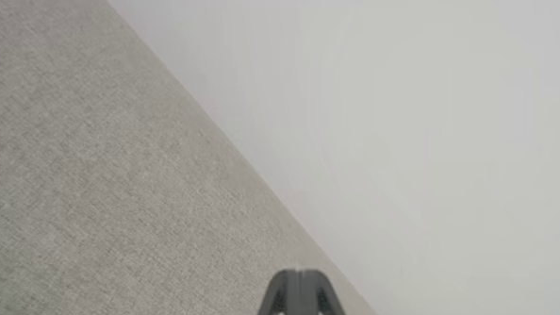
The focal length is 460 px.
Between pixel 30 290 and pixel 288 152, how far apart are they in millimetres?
468

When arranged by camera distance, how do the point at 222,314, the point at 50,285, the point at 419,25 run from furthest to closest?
the point at 419,25 > the point at 222,314 > the point at 50,285

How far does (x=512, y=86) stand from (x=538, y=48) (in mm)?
51

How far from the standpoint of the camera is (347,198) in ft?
2.19

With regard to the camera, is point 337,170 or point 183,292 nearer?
point 183,292

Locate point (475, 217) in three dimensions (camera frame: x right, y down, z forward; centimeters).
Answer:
(29.0, 8.7, 66.5)

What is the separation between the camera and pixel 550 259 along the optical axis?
2.282 ft

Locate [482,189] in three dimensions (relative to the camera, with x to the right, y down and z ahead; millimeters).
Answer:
(286, 44, 639)

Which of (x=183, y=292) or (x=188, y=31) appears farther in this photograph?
(x=188, y=31)

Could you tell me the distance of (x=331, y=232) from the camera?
0.70 metres

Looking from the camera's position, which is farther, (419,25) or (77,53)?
(419,25)

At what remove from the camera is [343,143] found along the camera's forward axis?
2.050ft

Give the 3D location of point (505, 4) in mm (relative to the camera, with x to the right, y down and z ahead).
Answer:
(248, -168, 514)

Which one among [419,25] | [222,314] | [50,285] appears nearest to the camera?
[50,285]

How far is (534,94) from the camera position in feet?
1.85

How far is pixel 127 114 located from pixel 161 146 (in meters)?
0.03

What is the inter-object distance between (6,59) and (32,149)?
0.06m

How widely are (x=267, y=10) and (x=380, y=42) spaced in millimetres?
138

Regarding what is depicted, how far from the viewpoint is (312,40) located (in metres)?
0.57

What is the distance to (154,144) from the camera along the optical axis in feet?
1.08

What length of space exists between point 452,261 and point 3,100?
25.88 inches

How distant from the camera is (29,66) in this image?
0.28m

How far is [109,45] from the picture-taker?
37.3 centimetres
